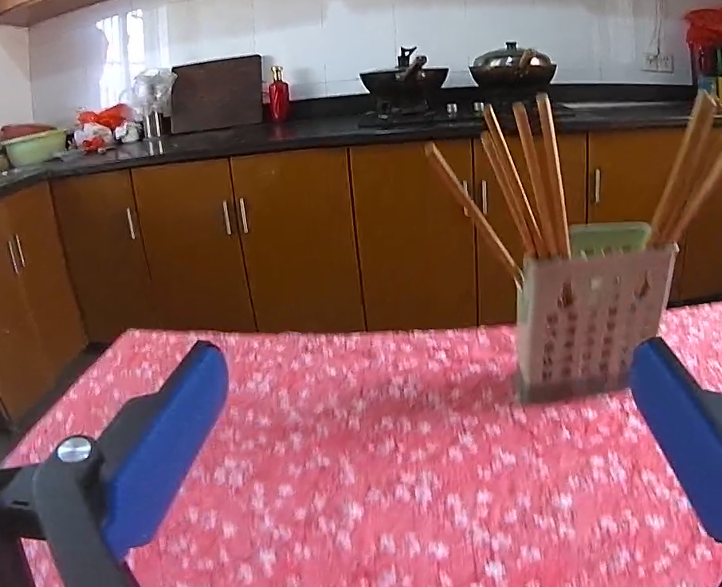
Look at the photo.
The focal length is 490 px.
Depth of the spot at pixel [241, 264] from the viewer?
163.7 cm
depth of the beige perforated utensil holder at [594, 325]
38.3 cm
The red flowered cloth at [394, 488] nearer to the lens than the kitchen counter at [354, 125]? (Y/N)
Y
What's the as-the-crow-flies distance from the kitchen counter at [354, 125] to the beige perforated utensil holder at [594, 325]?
134.6 cm
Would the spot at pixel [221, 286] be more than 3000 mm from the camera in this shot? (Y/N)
N
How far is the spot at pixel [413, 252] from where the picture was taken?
158.3 cm
